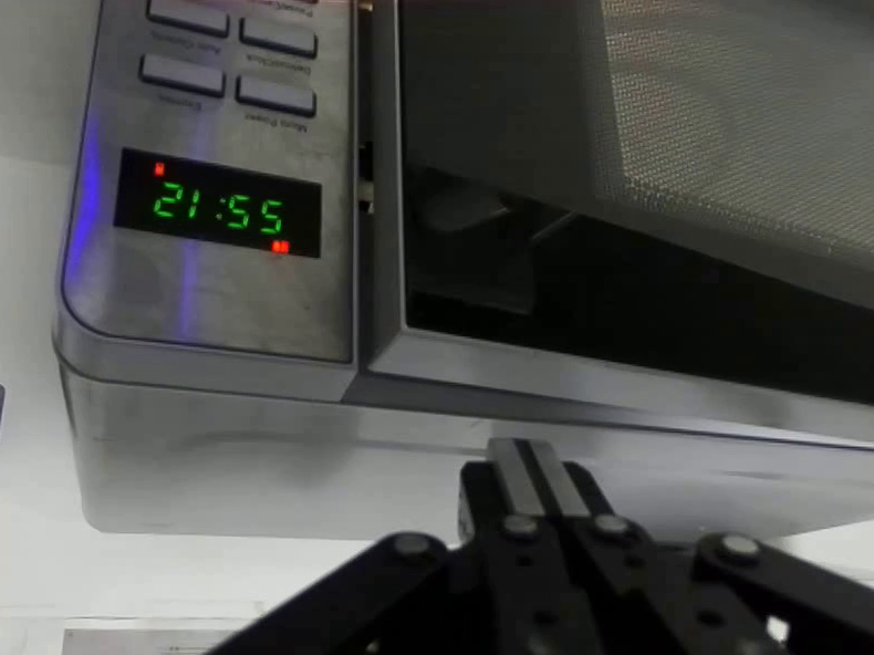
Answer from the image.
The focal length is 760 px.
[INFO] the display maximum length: 5 centimeters
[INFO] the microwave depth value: 23 centimeters
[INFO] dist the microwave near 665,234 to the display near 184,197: 14 centimeters
